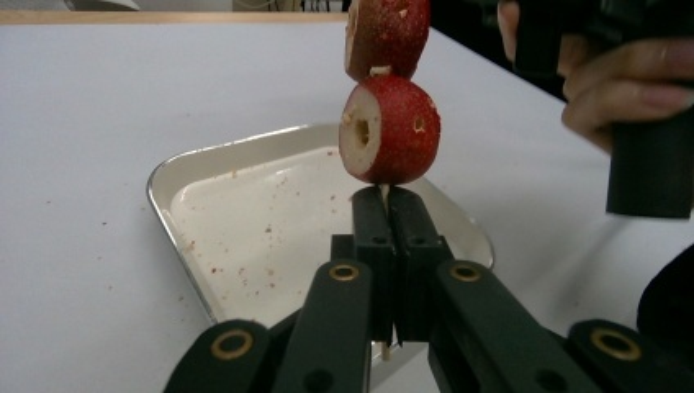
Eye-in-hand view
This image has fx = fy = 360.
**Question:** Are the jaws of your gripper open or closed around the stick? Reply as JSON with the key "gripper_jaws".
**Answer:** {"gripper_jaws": "closed"}

**Question:** depth check: point 130,231 vs point 272,49, which is farther
**Answer:** Point 272,49.

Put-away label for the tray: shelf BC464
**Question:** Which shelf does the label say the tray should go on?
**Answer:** Shelf BC464

**Question:** Could you estimate how far the small metal tray at 244,230 is from the camera in mm?
**Answer:** 191 millimeters.

**Question:** what is distance between point 138,41 and point 614,246
In mm, please.
**Answer:** 435 millimeters.

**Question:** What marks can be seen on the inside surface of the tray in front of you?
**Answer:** Scattered small reddish-brown specks

**Question:** How far off is point 100,161 from whoever took this picture in mm?
**Answer:** 210 millimeters.

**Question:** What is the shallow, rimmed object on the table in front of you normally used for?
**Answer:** A tray is normally used for holding or carrying food or other items.

